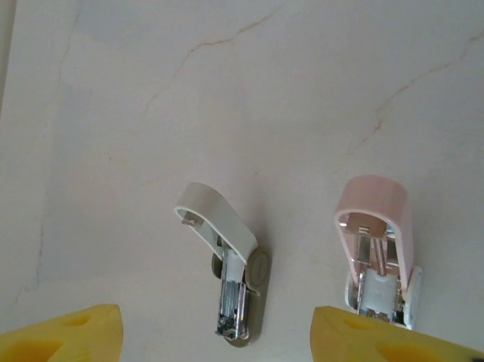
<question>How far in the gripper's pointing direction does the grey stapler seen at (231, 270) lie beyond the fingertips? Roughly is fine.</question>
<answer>Something like 9 centimeters.</answer>
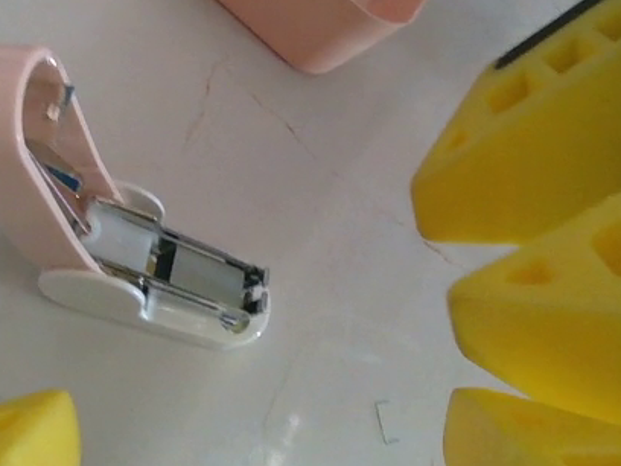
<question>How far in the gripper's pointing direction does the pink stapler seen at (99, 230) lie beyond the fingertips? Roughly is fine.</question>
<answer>Something like 6 centimeters.</answer>
